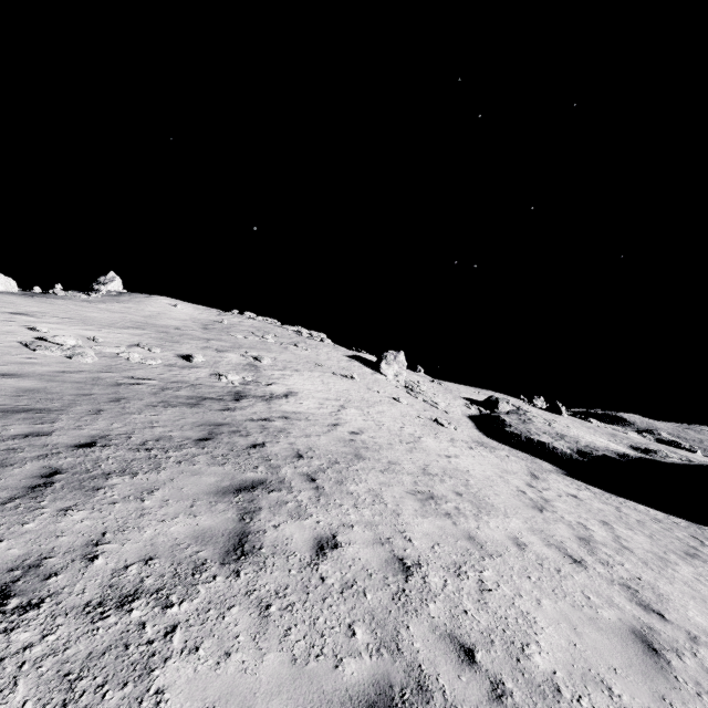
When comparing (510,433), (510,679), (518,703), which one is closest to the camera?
(518,703)

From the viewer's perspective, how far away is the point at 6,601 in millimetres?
2916

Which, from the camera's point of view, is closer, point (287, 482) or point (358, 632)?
point (358, 632)

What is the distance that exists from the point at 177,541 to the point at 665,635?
653cm

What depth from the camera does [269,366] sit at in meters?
24.0

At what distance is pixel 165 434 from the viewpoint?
26.1 feet

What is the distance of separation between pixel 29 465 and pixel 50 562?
271cm

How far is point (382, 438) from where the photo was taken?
13758 millimetres

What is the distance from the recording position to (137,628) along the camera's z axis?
9.61 feet

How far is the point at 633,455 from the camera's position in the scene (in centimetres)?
2455

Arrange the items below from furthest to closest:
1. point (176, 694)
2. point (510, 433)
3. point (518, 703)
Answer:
point (510, 433)
point (518, 703)
point (176, 694)

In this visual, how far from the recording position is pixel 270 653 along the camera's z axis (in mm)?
2977

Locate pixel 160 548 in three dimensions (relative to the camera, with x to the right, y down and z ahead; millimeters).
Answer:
(-2181, 2194, 4000)

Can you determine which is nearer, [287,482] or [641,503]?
[287,482]

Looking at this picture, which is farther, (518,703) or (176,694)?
(518,703)

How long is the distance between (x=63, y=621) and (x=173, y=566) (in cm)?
99

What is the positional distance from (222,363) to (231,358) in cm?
196

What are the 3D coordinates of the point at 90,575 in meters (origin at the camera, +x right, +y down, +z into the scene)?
(-2.52, 2.12, 3.38)

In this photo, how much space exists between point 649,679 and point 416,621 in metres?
2.59

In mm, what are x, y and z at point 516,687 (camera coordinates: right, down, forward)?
(1447, 2977, 3160)

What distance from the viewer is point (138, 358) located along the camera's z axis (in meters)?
16.6

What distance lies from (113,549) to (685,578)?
10612 millimetres

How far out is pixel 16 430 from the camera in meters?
6.52
